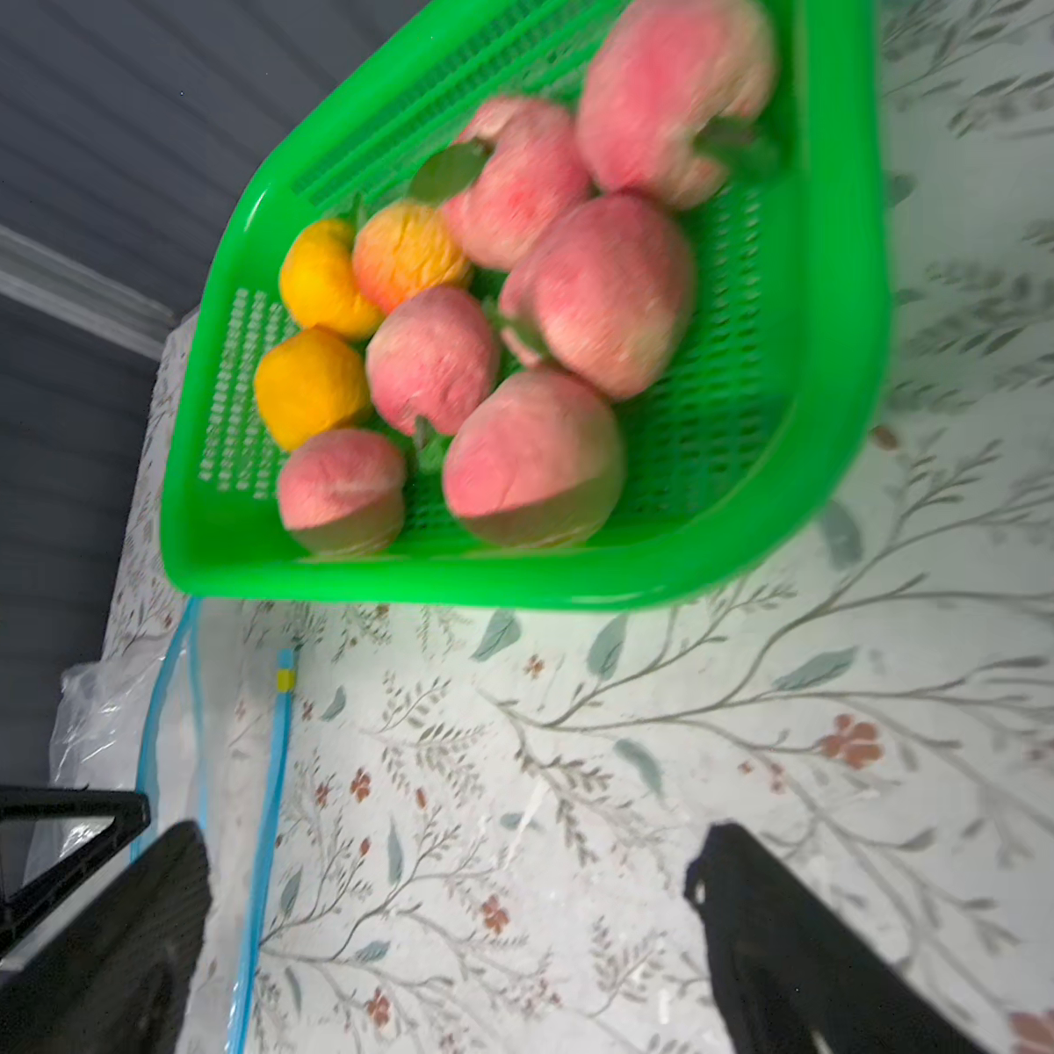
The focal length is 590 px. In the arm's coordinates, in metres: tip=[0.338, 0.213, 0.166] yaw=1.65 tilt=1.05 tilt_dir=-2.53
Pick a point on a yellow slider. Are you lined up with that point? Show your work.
Yellow slider: at (286, 681)
Where the gripper would land, going straight down: (763, 811)
Offset right in the image ≈ -0.288 m
Offset up in the image ≈ 0.063 m
Image right, in the arm's axes = (cos(yaw), sin(yaw)) = (cos(1.65), sin(1.65)) = (-0.079, 0.997)
Image up, in the arm's axes = (-sin(yaw), cos(yaw)) = (-0.997, -0.079)
Move = offset right × image right + offset up × image up = -0.288 × (-0.079, 0.997) + 0.063 × (-0.997, -0.079) = (-0.040, -0.292) m
New position = tip + move = (0.338, 0.213) + (-0.040, -0.292) = (0.298, -0.079) m
Length of the move = √((-0.040)² + (-0.292)²) = 0.295 m
Lined up (within 0.02 m)? 0.295 ≥ 0.02, so no
